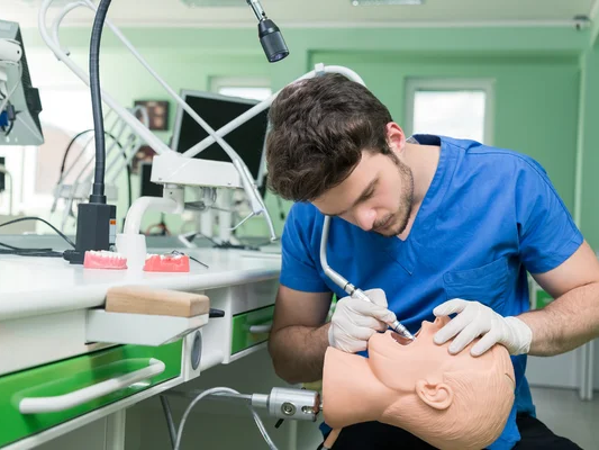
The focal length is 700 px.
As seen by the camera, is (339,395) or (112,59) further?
(112,59)

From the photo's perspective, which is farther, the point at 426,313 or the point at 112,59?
the point at 112,59

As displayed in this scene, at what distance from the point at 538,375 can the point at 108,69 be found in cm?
494

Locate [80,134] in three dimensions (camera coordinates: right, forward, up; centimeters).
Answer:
(-77, 247, 32)

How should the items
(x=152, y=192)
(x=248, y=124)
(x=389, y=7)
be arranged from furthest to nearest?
1. (x=389, y=7)
2. (x=152, y=192)
3. (x=248, y=124)

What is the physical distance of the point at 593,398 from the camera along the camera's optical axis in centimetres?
427

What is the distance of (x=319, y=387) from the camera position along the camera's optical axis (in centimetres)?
154

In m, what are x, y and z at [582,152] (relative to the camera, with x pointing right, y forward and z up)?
(2.32, 5.72, 0.59)

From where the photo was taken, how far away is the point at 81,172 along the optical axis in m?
2.68

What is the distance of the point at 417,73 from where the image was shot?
250 inches

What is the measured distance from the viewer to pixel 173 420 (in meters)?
1.52

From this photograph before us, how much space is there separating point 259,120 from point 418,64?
4.01 m

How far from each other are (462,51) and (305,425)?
15.2 feet

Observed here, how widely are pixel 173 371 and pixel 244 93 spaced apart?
609cm

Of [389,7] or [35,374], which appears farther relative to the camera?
[389,7]

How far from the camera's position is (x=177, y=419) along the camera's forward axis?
1607 millimetres

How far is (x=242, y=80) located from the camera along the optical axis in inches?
273

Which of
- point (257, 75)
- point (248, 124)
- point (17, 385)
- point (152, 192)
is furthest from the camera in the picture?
point (257, 75)

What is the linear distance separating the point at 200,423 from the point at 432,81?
529cm

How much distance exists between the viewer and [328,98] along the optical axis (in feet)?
3.91

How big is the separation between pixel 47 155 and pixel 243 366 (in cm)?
601

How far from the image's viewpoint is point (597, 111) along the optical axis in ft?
18.8

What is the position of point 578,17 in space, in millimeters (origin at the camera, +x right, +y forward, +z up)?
(2231, 5603, 1660)
